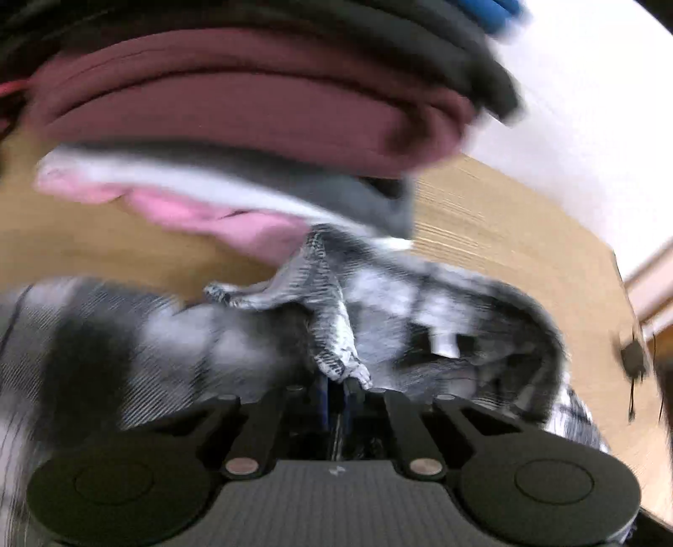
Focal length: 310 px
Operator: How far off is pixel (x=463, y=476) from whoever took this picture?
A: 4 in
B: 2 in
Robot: B
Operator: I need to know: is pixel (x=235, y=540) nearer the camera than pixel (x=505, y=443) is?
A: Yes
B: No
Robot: A
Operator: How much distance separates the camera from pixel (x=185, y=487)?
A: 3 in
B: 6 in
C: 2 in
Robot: C
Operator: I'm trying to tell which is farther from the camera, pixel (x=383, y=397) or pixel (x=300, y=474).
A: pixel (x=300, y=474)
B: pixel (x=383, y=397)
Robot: B
